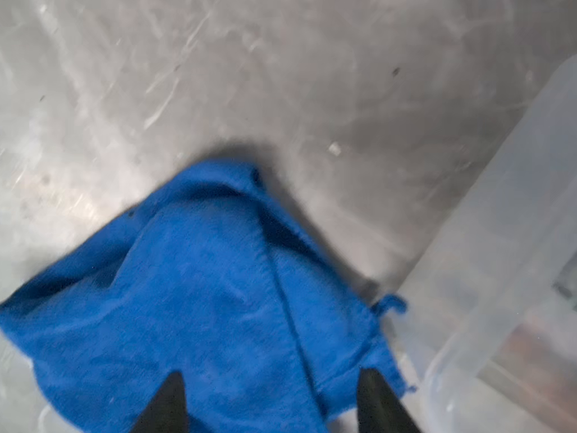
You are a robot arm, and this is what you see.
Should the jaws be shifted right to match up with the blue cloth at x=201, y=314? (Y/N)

N

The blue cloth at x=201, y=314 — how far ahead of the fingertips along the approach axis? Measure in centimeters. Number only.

7.3

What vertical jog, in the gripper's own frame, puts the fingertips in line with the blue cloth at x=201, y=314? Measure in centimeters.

4.9 down

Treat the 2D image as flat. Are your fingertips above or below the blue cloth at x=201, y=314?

below

